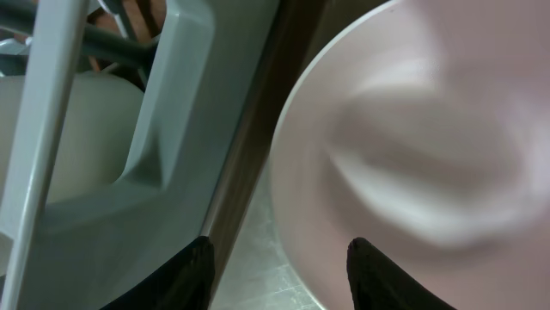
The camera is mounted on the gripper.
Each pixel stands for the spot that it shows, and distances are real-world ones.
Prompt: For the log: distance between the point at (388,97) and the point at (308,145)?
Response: 4.1 centimetres.

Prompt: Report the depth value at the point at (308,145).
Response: 12.3 centimetres.

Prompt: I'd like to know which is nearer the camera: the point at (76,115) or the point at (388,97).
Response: The point at (76,115).

